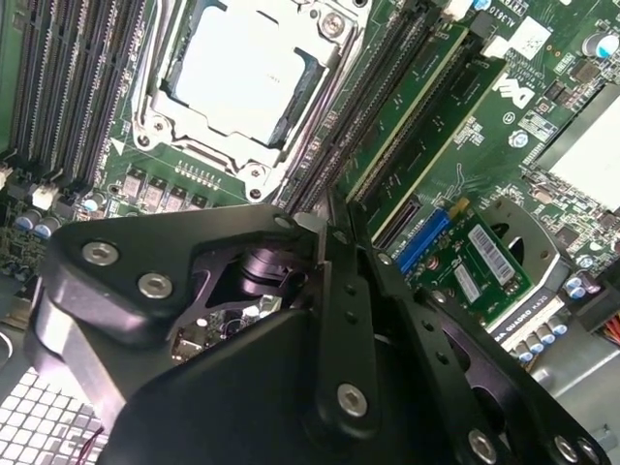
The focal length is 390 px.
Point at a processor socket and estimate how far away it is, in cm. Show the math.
Pixel: (246, 77)
Opposite edges: (154, 25), (327, 110)
Size in the image = sqrt((327 - 154)**2 + (110 - 25)**2) = 193 px
Physical size ~ 7.5 cm
Distance from the camera = focal length * physical size / size in the image = 390 * 7.5 / 193 = 15.2 cm
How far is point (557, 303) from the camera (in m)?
0.206
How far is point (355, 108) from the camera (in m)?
0.164
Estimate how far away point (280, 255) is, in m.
0.115
